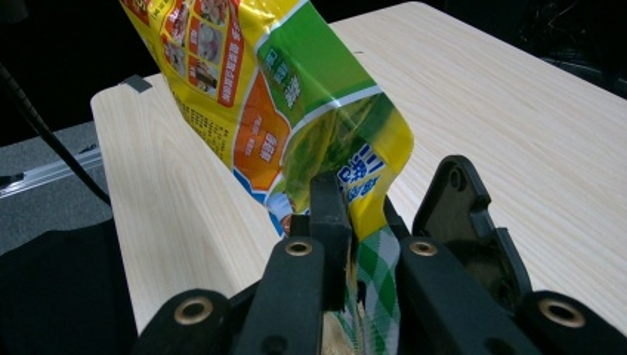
Q: What margin of depth does pixel (451, 96) have over pixel (261, 105)?
A: 11.7 inches
Q: Find how much deeper pixel (428, 161) is than pixel (306, 34) in this image.
A: 9.9 inches
Q: What's the camera's distance to pixel (147, 130)?
A: 15.4 inches
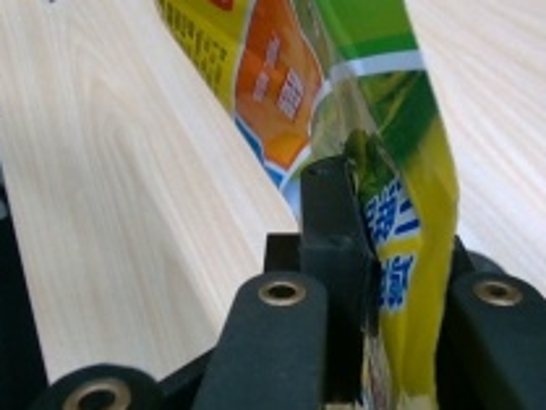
Q: What margin of depth does pixel (3, 283) have over pixel (113, 165)?
A: 2.0 inches
Q: Find how much deeper pixel (103, 134) is than pixel (395, 11) in this image.
A: 11.5 inches
Q: What's the camera's distance to pixel (479, 142)?
A: 12.6 inches
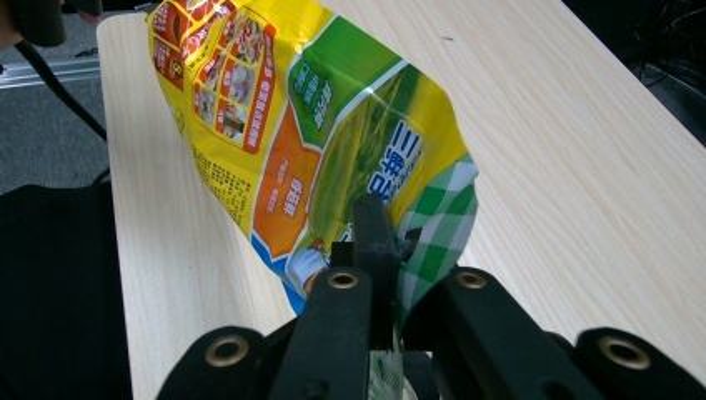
Q: What margin of depth does pixel (400, 27) have over pixel (155, 260)?
A: 6.7 inches
Q: What's the camera's distance to pixel (648, 29)?
A: 54.3 inches
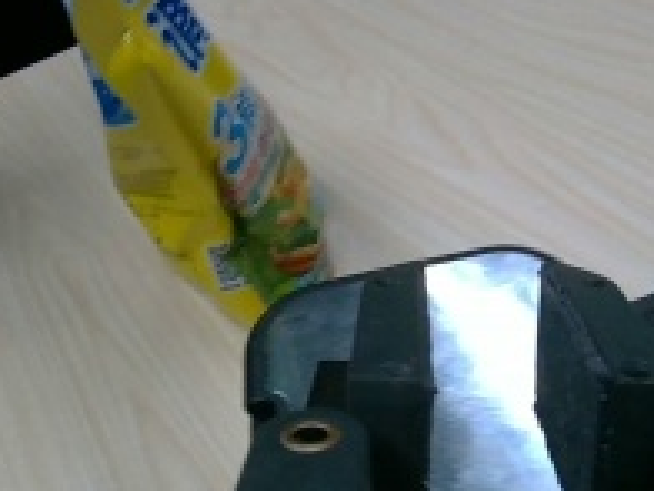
Q: What margin of depth does pixel (642, 198) have over pixel (395, 332)?
A: 7.8 inches
Q: What's the camera's distance to pixel (61, 385)?
A: 11.3 inches
